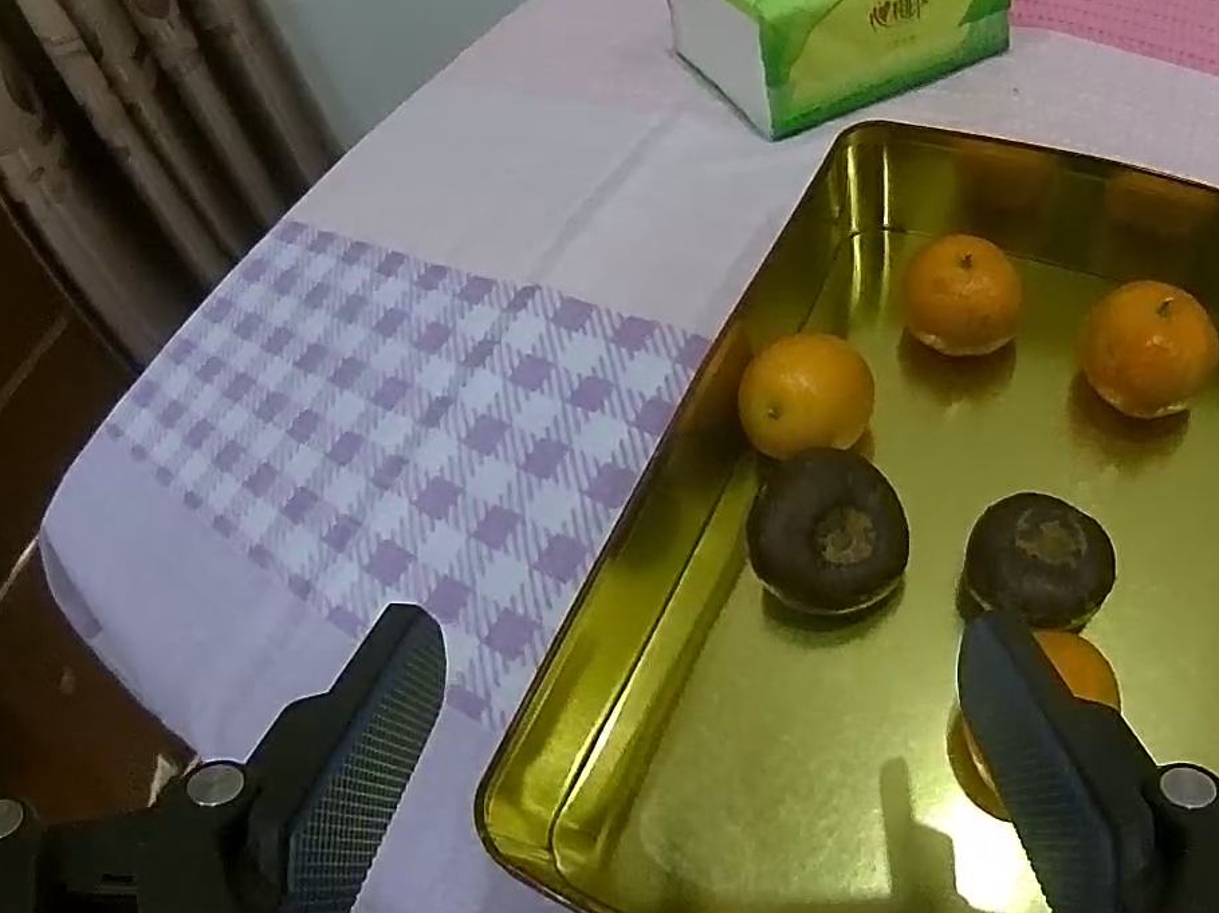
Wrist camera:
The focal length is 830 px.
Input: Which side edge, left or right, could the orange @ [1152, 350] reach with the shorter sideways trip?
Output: right
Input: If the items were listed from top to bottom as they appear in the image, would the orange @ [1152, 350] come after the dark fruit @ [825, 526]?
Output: no
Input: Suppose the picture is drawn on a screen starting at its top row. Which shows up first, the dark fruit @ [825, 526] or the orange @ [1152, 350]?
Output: the orange
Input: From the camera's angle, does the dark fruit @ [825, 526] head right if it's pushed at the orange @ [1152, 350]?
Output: yes
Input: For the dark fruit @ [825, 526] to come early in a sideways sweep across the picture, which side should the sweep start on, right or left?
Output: right
